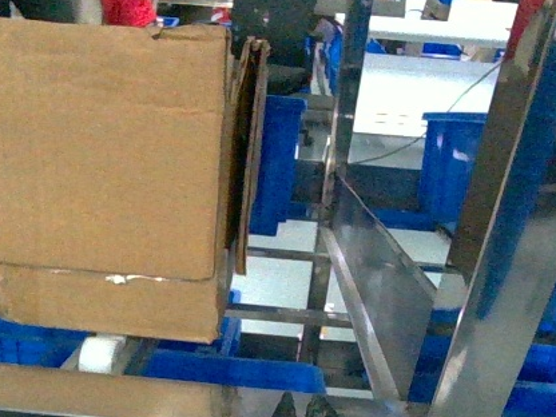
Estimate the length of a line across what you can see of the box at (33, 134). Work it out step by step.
True size ≈ 18.9 cm
Endpoints: (19, 321), (42, 23)
Size in the image = √((42 - 19)² + (321 - 23)²) = 299 px
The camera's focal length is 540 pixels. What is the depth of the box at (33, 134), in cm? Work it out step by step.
Depth = focal length · true size / size in the image = 540 · 18.9 / 299 = 34.1 cm
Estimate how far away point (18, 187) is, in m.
0.331
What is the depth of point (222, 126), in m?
0.318
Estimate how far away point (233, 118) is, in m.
0.326
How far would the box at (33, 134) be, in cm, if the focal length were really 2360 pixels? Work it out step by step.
Depth = focal length · true size / size in the image = 2360 · 18.9 / 299 = 149.2 cm
